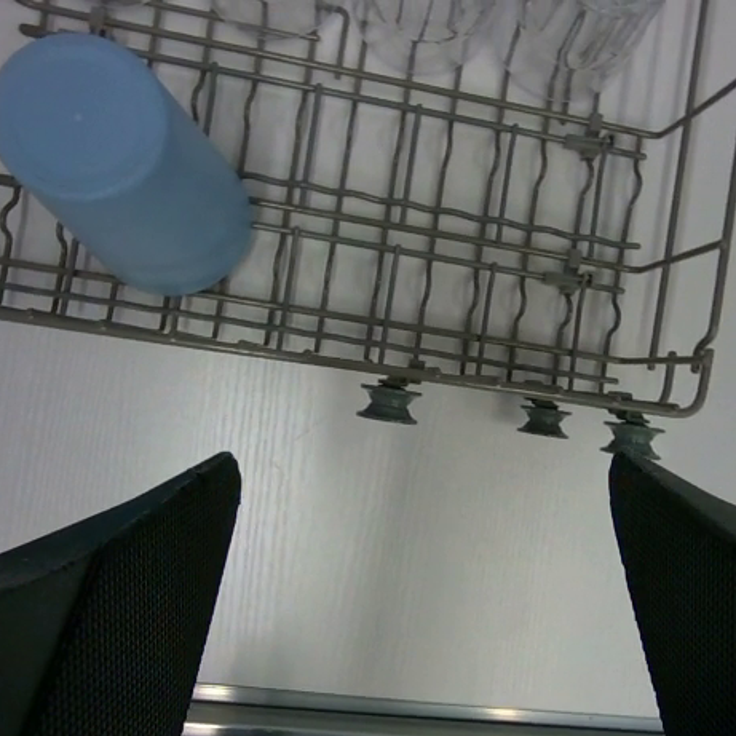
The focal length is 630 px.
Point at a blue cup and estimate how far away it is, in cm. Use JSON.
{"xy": [91, 134], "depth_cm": 21.6}
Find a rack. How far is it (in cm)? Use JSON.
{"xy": [451, 230], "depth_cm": 37.3}
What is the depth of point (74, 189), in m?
0.21
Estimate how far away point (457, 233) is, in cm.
37.0
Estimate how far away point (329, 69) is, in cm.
35.9
